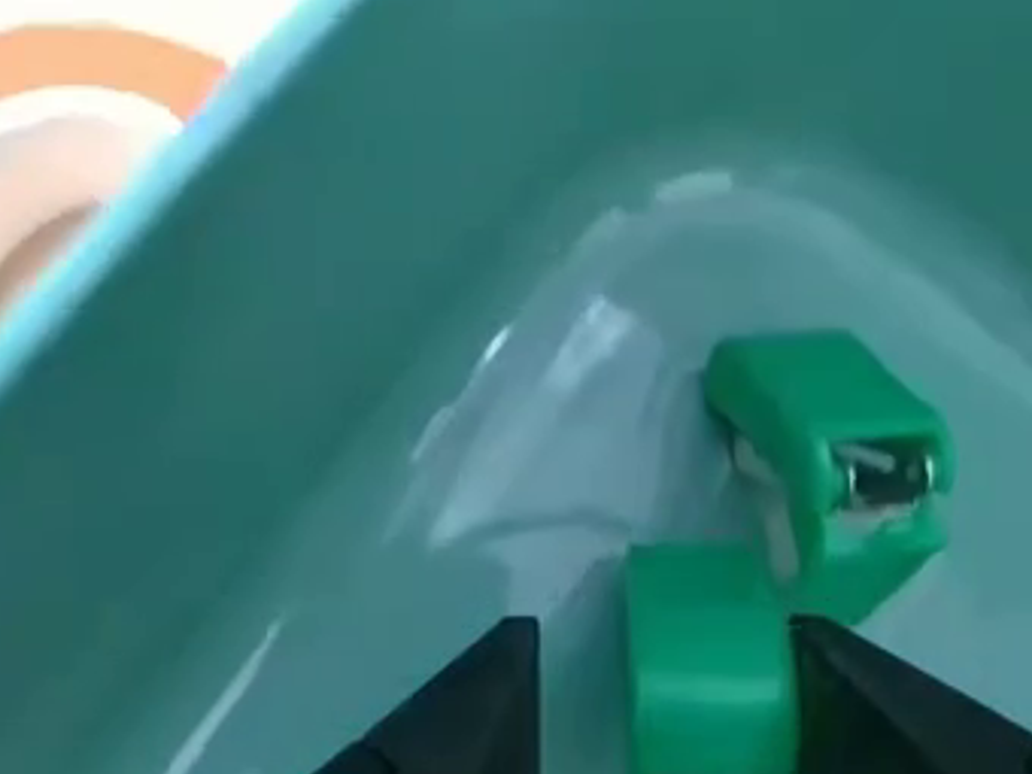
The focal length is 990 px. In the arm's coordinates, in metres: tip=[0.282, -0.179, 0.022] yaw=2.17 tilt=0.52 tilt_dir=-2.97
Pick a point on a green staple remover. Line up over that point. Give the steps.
Green staple remover: at (717, 693)
Going straight down, the gripper lands at: (657, 649)
Offset right in the picture ≈ 0.002 m
Offset up in the picture ≈ -0.004 m
Picture right, in the arm's axes = (cos(yaw), sin(yaw)) = (cos(2.17), sin(2.17)) = (-0.564, 0.826)
Picture up, in the arm's axes = (-sin(yaw), cos(yaw)) = (-0.826, -0.564)
Move = offset right × picture right + offset up × picture up = 0.002 × (-0.564, 0.826) + (-0.004) × (-0.826, -0.564) = (0.002, 0.004) m
New position = tip + move = (0.282, -0.179) + (0.002, 0.004) = (0.284, -0.175) m
Length of the move = √(0.002² + 0.004²) = 0.004 m
Lined up before the move (within 0.02 m)? 0.004 < 0.02, so yes
